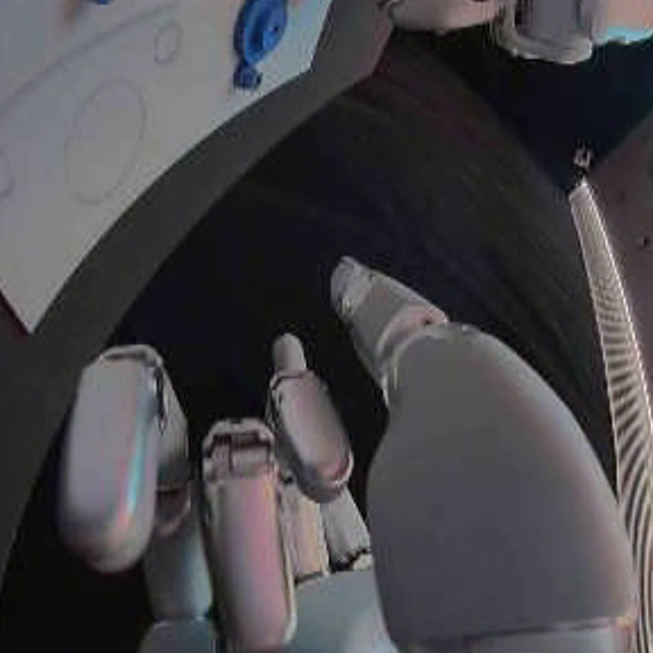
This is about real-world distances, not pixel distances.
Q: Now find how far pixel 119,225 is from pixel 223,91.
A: The vector from pixel 223,91 to pixel 119,225 has a length of 125 millimetres.
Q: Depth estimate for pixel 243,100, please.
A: Pixel 243,100 appears at a camera distance of 283 millimetres.
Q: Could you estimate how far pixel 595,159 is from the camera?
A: The distance from the camera to pixel 595,159 is 2079 millimetres.
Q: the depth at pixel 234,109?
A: From the lens, pixel 234,109 is about 279 millimetres away.
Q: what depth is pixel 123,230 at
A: The estimated depth of pixel 123,230 from the camera is 222 millimetres.
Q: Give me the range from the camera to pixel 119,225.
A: The camera sees pixel 119,225 at a depth of 214 millimetres.
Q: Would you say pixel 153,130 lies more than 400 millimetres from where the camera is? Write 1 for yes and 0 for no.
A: 0
